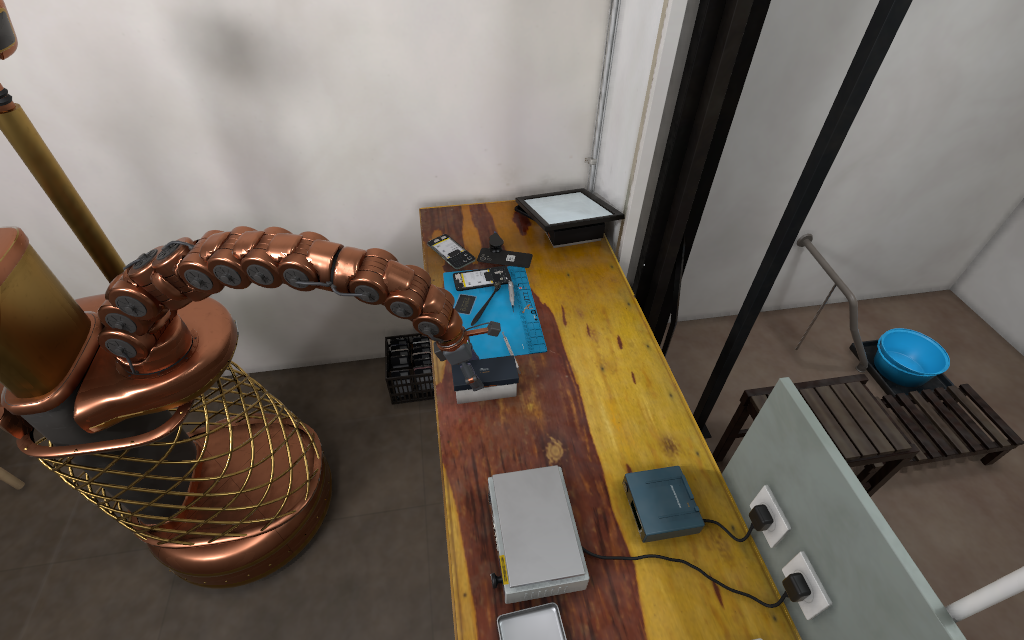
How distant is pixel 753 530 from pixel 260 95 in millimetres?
1637

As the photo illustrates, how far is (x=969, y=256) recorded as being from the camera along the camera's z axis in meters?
2.538

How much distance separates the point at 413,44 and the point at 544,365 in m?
0.953

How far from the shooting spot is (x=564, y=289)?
153.5cm

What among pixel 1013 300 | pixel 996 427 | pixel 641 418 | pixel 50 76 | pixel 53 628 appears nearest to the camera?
pixel 641 418

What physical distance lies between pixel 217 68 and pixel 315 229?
0.554 meters

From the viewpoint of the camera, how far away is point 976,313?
2.576 m

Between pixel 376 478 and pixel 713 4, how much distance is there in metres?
1.756

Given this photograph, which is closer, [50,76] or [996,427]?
[50,76]

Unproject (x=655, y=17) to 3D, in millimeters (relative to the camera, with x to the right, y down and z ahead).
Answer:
(341, -720, 1258)

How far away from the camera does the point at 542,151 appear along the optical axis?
1757mm

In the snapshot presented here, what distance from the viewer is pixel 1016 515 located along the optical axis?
1.863 meters

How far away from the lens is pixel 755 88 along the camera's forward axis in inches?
68.12

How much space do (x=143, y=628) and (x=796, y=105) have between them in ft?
8.735

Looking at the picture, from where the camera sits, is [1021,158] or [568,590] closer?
[568,590]

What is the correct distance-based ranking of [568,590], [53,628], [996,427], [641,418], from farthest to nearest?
[996,427], [53,628], [641,418], [568,590]

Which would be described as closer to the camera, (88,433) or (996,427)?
(88,433)

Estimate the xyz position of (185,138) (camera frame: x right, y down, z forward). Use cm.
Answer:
(-94.8, -52.7, 153.4)

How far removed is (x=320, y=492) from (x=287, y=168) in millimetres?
1049

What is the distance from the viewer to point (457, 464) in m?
1.139

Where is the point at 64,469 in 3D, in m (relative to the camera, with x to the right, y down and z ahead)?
(-1.645, 0.550, 1.943)

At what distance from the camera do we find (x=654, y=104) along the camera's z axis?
4.261 ft

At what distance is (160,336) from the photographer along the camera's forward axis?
1.211 m
